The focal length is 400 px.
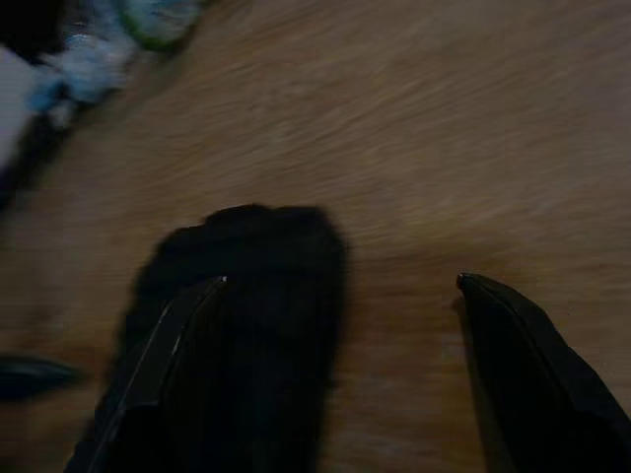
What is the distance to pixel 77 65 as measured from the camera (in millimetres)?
344

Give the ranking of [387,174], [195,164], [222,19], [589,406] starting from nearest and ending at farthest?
[589,406], [387,174], [195,164], [222,19]

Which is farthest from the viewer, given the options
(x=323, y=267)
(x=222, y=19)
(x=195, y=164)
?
(x=222, y=19)

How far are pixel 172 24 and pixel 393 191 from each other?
0.823ft

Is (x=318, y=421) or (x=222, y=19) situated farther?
(x=222, y=19)

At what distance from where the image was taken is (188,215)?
0.209 meters

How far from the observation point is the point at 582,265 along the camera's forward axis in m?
0.100

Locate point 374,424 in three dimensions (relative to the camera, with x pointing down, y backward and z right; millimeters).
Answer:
(53, -109, 16)

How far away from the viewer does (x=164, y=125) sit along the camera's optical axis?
276 millimetres

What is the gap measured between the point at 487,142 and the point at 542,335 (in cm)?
7.4

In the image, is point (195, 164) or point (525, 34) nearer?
point (525, 34)

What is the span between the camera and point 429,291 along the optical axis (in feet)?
0.387

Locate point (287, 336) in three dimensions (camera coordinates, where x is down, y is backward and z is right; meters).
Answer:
(0.028, -0.107, -0.008)

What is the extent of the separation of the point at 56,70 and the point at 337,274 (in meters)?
0.373

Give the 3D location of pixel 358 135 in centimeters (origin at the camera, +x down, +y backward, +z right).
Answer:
(-3.9, -16.6, 1.7)

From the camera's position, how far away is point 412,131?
151mm

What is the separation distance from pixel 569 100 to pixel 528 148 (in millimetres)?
19

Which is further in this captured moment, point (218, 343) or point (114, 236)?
point (114, 236)

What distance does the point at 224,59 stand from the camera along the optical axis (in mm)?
272

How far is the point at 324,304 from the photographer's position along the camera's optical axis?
116 millimetres

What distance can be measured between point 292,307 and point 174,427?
0.163ft

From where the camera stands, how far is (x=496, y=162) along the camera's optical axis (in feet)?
0.411
